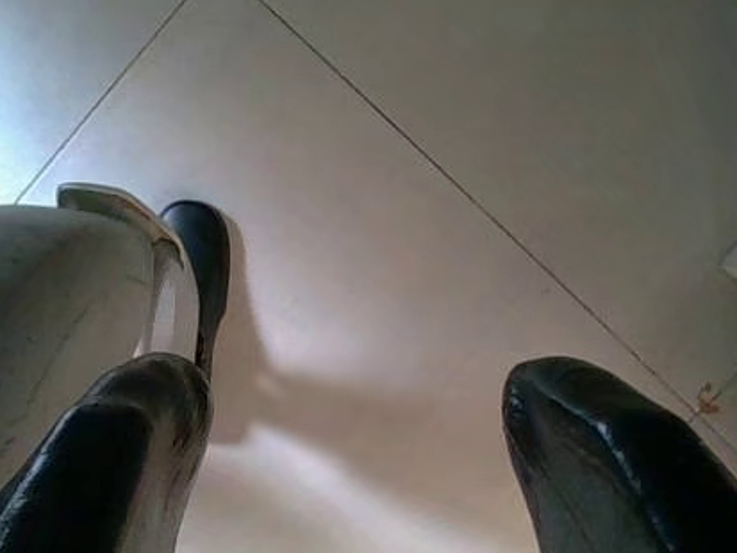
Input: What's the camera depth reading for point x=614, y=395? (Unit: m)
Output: Roughly 0.081 m from the viewpoint.
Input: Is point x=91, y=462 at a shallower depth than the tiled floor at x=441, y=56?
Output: Yep.
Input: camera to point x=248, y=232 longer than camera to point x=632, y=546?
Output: Yep.
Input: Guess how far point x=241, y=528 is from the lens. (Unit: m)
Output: It's about 0.646 m away.
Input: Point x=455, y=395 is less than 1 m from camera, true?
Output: Yep.
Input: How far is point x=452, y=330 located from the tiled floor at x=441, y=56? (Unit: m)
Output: It comes to 0.233 m.
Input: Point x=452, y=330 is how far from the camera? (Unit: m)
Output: It's 0.641 m away.
